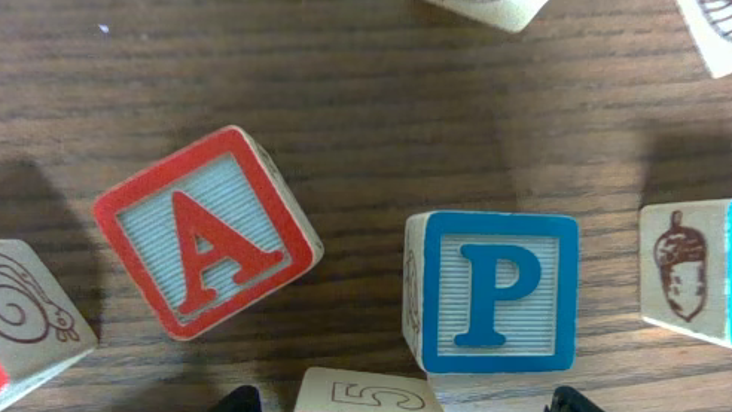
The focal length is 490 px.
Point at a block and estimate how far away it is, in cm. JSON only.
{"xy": [210, 234], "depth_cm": 8.4}
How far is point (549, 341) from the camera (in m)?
0.09
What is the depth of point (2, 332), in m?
0.09
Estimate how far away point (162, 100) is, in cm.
11.1
